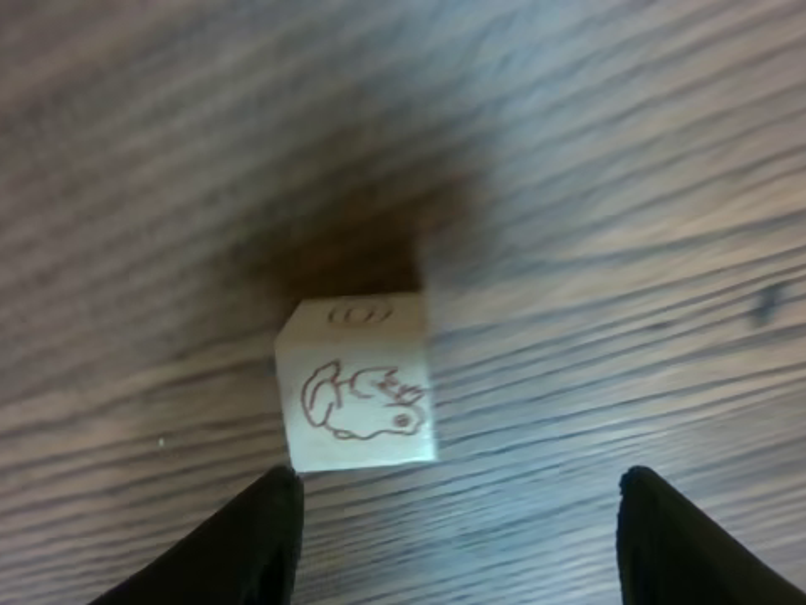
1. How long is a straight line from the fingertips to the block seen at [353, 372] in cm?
The gap from the gripper tips to the block seen at [353, 372] is around 3.0 cm.
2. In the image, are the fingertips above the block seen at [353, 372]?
No.
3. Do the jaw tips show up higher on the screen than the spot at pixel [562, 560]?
Yes.
